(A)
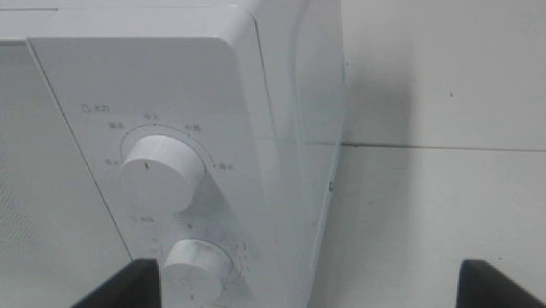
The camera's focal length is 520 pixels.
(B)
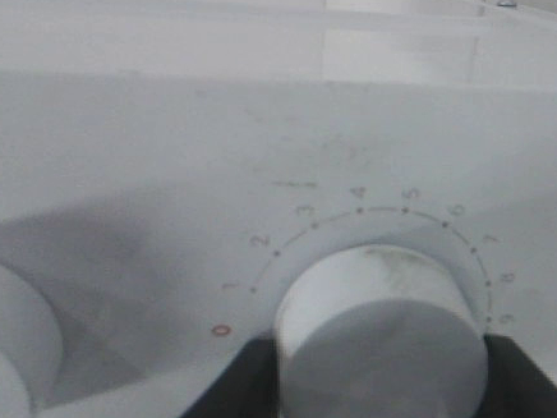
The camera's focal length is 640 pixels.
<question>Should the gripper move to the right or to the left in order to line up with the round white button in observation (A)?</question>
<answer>left</answer>
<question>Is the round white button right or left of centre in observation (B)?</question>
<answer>right</answer>
